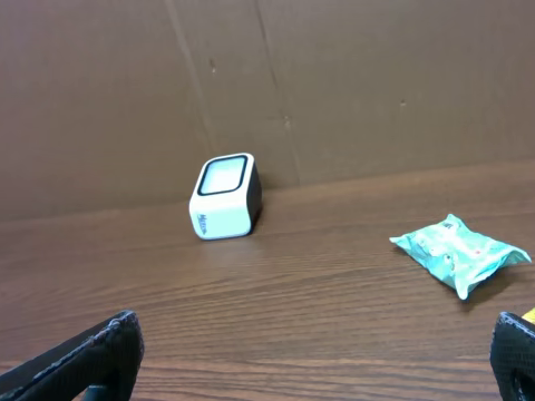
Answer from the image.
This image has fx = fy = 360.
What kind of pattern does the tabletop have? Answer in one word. Woodgrain
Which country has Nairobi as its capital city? Kenya, in East Africa
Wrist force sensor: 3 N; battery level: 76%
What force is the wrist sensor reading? The wrist force sensor is reading 3 N.
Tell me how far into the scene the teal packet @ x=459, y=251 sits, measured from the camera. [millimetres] roughly 359 mm
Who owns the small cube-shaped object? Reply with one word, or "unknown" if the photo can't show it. Unknown
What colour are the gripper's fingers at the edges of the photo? The gripper's fingers are black.
